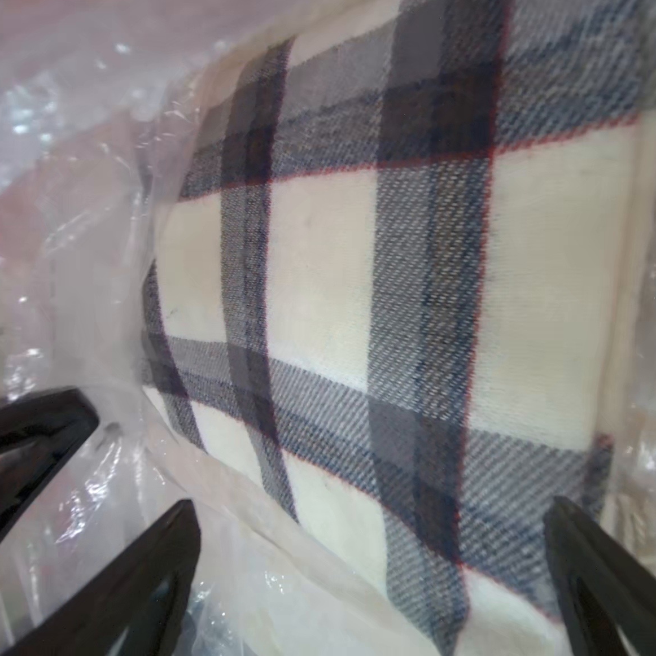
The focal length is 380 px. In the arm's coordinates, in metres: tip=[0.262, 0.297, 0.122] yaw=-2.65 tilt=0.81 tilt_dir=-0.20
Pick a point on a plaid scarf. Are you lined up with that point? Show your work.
Plaid scarf: at (381, 292)
Spot straight below the gripper: (473, 453)
Error right in the picture: about -0.035 m
Error up in the picture: about 0.058 m
Picture right, in the arm's axes = (cos(yaw), sin(yaw)) = (cos(-2.65), sin(-2.65)) = (-0.882, -0.472)
Picture up, in the arm's axes = (-sin(yaw), cos(yaw)) = (0.472, -0.882)
Move = error right * picture right + error up * picture up = -0.035 * (-0.882, -0.472) + 0.058 * (0.472, -0.882) = (0.058, -0.035) m
Goal = tip + move = (0.262, 0.297) + (0.058, -0.035) = (0.320, 0.262) m
Distance to move = sqrt(0.058^2 + (-0.035)^2) = 0.068 m
Lined up (within 0.02 m)? 0.068 >= 0.02, so no
